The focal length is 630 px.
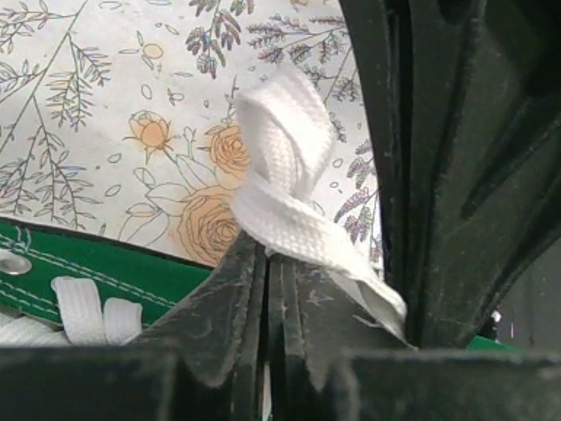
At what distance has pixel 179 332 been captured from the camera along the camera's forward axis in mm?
83

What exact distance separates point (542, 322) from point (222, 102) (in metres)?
0.177

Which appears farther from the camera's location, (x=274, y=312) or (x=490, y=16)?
(x=490, y=16)

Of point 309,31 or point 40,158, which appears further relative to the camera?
point 309,31

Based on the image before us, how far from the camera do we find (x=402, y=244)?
13.2 centimetres

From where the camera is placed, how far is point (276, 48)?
12.61 inches

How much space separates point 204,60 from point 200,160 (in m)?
0.060

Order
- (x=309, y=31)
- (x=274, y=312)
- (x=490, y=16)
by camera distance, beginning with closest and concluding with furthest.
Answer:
1. (x=274, y=312)
2. (x=490, y=16)
3. (x=309, y=31)

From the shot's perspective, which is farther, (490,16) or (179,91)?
(179,91)

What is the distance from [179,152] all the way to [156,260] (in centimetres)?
7.2

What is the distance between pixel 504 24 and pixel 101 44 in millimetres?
210

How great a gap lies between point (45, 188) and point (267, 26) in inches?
5.90

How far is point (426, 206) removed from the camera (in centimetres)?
12.5

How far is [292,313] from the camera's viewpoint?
0.300ft

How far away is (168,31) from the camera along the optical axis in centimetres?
30.1

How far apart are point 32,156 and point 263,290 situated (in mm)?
172

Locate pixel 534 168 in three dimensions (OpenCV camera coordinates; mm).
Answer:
(55, -9, 136)

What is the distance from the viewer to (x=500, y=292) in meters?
0.139

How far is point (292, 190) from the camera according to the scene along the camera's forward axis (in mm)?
123

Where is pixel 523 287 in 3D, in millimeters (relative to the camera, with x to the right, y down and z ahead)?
(112, 35, 291)

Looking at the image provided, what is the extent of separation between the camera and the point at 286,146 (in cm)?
12.2

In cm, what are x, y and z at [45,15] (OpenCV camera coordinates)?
(-10.7, -8.9, 28.1)

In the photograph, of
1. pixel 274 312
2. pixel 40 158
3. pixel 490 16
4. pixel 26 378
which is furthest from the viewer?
pixel 40 158
